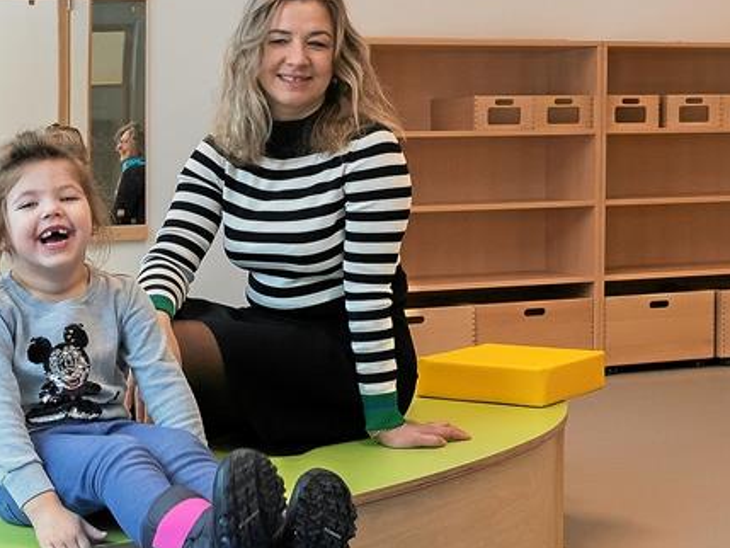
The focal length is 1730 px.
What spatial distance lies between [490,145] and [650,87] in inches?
29.1

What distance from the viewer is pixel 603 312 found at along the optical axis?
6424mm

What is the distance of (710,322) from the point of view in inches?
260

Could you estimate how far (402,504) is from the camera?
2879mm

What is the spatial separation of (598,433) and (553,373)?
1.57 m

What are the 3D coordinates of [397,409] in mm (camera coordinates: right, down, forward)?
(61, 254, 3245)

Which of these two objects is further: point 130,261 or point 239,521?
point 130,261

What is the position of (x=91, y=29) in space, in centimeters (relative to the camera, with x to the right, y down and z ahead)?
(-90, -80, 577)

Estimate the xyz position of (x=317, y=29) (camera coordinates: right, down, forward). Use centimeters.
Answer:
(-9, -44, 316)

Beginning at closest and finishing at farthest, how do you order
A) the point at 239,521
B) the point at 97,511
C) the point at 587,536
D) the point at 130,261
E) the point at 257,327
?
the point at 239,521
the point at 97,511
the point at 257,327
the point at 587,536
the point at 130,261

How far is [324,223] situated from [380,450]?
0.44 metres

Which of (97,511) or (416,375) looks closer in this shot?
(97,511)

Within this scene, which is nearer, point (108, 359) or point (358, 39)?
point (108, 359)

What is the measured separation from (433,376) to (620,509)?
643 mm

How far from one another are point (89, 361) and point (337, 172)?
741mm

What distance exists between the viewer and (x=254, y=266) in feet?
10.9

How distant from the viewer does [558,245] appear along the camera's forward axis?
21.7 feet

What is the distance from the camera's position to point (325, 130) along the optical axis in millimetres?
3263

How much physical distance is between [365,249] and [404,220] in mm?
96

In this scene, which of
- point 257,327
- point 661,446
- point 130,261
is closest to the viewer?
point 257,327

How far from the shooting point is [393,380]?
324 cm

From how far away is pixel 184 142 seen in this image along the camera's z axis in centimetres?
598

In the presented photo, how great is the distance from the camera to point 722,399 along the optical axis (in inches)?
229
